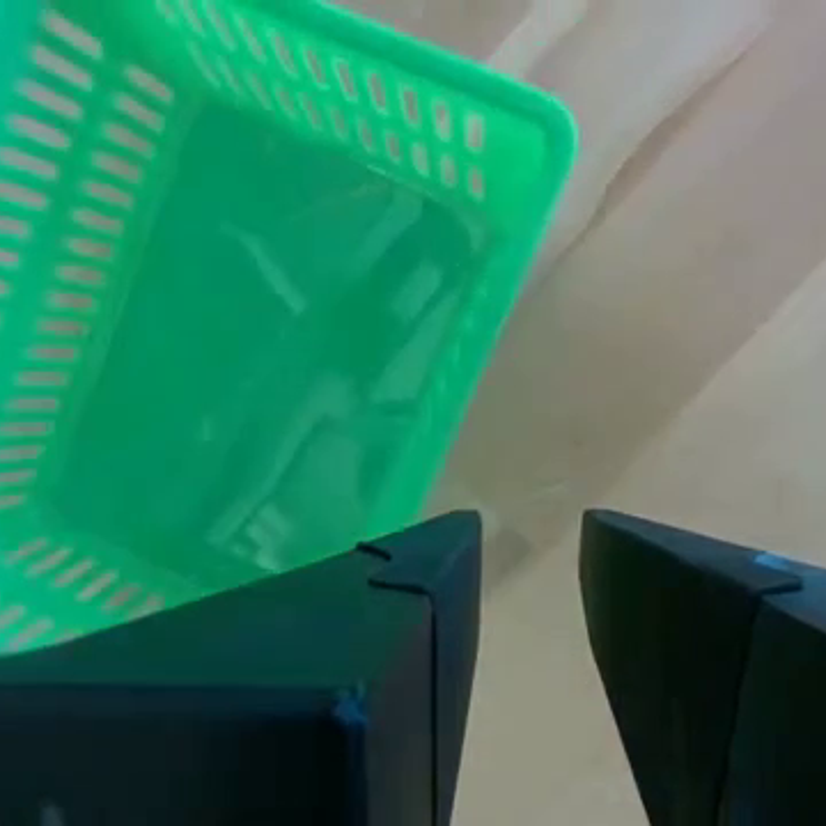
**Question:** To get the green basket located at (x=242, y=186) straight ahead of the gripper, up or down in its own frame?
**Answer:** up

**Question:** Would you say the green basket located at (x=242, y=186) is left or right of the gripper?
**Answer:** left

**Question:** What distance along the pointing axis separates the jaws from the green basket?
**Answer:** 10cm

